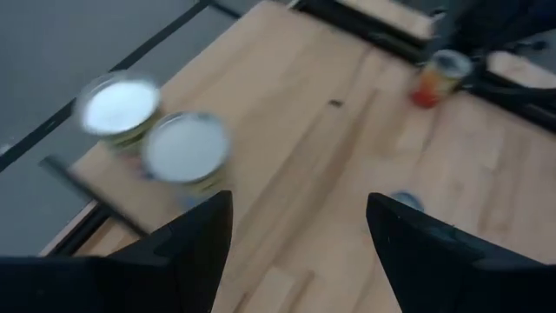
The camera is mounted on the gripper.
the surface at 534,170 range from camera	55 cm.
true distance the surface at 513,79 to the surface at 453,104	19 cm.
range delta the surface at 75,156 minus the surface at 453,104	73 cm.
